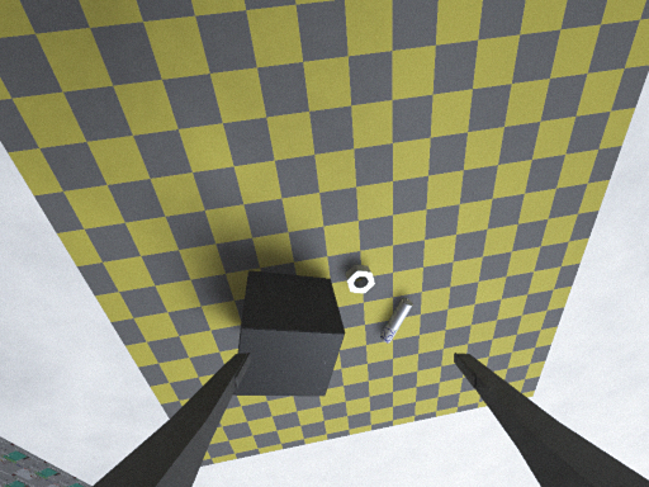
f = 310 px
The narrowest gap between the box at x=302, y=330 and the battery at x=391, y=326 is 5.8 centimeters.
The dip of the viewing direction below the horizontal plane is 60°.
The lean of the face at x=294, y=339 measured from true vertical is 90°.
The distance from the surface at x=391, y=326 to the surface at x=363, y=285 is 5.3 centimeters.
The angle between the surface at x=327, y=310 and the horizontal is 90°.
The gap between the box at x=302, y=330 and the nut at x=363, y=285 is 1.2 centimeters.
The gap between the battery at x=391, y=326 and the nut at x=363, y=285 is 3.6 centimeters.
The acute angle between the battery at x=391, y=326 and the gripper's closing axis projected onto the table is 68°.
